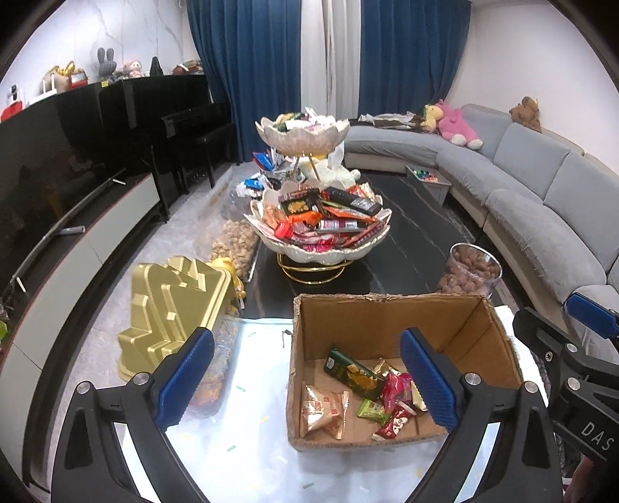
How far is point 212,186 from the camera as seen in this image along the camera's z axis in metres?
1.760

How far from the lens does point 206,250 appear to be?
0.425 m

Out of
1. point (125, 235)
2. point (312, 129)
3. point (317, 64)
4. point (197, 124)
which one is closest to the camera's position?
point (312, 129)

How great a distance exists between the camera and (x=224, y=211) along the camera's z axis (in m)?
0.455

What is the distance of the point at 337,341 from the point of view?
29.0 centimetres

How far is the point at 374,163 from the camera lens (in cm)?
162.8

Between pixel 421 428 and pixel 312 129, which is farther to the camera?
pixel 312 129

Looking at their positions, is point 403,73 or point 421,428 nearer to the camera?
point 421,428

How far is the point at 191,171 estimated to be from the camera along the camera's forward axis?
1.861 m

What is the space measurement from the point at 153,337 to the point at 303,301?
0.558ft

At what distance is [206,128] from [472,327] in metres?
2.144

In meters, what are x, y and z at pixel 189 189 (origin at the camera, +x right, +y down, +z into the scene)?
(-1.056, -0.667, 1.889)

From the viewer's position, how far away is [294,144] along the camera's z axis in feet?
1.305

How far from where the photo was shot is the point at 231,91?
1.857 metres

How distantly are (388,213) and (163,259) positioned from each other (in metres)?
1.223

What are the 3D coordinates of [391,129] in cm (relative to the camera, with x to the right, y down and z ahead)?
(69.5, -109.5, 163.6)

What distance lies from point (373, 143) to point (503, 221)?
1.070m

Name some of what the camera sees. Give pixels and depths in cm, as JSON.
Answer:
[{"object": "green packet", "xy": [350, 373], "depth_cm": 27.5}, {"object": "two-tier shell-shaped bowl stand", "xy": [321, 224], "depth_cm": 40.6}, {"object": "open cardboard box", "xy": [387, 310], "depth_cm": 24.5}, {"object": "gold ridged tin", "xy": [174, 310], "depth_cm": 23.5}]
